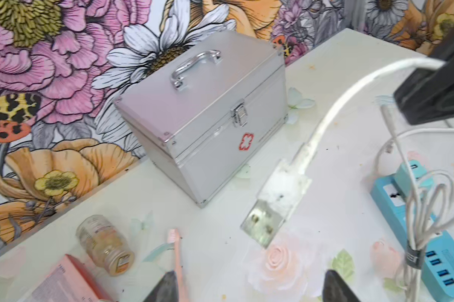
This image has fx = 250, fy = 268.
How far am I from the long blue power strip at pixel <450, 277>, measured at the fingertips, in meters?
0.327
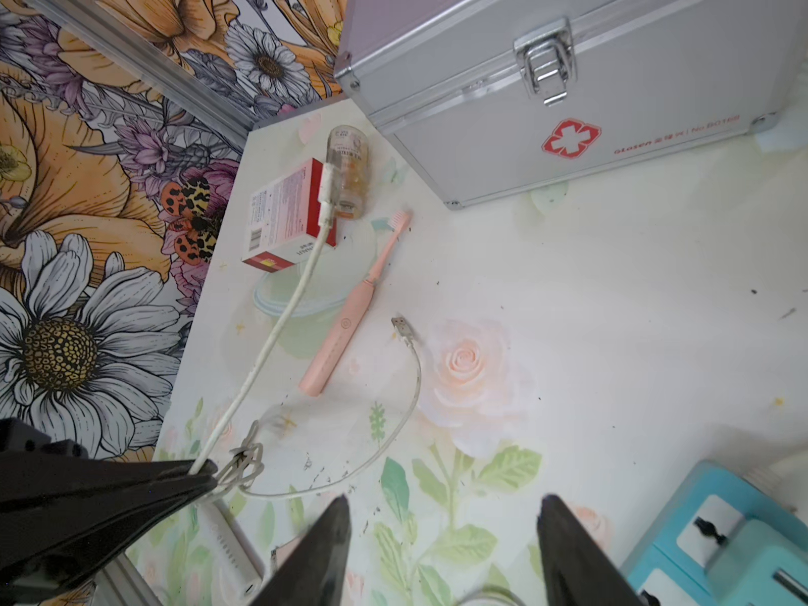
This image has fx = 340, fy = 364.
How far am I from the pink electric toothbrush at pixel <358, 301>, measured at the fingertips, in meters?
0.306
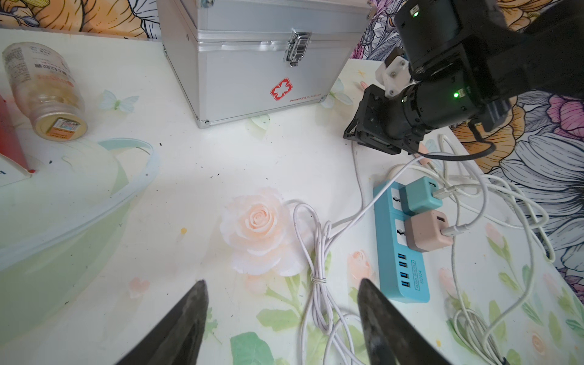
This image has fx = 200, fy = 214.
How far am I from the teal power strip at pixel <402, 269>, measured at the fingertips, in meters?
0.237
